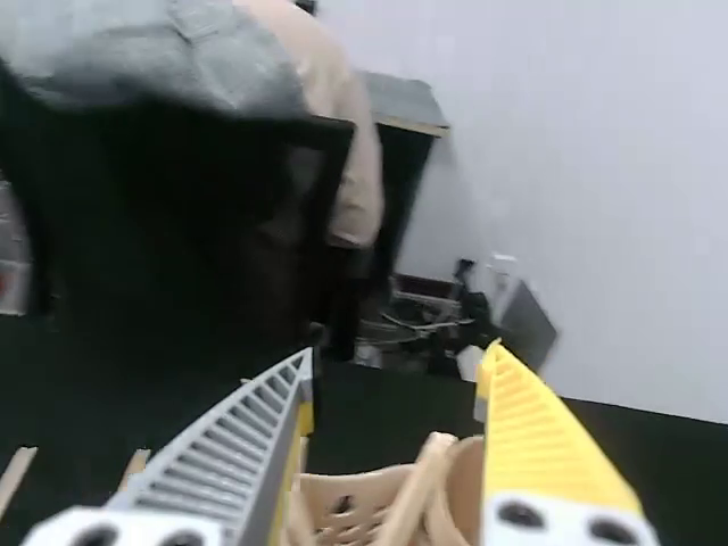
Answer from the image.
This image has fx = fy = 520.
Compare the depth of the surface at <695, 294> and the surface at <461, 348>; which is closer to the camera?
the surface at <695, 294>
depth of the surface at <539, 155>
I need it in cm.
about 150 centimetres
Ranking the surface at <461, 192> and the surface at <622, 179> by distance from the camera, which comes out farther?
the surface at <461, 192>
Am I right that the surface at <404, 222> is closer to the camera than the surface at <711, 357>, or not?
nope
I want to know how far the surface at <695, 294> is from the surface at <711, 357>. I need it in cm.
about 12 centimetres
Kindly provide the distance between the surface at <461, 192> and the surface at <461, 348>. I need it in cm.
about 54 centimetres
